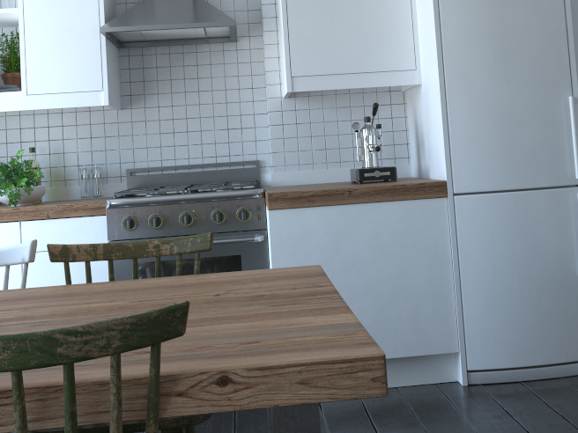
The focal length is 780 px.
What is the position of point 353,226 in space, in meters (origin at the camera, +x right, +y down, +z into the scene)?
(0.28, 0.04, 3.36)

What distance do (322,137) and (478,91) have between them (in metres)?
0.96

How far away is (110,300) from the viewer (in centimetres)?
191

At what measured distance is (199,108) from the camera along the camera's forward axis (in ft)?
13.5

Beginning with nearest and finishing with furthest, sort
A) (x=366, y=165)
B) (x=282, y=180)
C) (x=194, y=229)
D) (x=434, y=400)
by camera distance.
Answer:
(x=434, y=400) → (x=194, y=229) → (x=366, y=165) → (x=282, y=180)

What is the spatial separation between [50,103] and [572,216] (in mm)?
2459

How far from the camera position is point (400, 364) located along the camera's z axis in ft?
11.4

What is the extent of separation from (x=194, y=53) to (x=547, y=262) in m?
2.07

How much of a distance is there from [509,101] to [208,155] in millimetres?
1618

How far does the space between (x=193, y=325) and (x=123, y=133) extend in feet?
8.89

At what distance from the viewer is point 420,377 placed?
3495 millimetres

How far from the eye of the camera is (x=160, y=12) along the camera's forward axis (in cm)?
367

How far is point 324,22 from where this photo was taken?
3.60 meters

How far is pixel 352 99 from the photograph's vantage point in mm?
4014

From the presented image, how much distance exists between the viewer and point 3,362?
1096mm

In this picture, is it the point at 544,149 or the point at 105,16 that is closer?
the point at 544,149

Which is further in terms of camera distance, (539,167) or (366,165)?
(366,165)

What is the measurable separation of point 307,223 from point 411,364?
77 cm

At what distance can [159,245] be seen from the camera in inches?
90.2

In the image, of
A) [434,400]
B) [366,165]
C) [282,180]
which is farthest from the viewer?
[282,180]

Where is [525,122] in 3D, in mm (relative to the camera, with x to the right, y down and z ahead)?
(1035, -407, 3345)

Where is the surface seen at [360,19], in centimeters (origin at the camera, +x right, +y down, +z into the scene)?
(34, -94, 361)

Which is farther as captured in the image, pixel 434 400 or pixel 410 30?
pixel 410 30
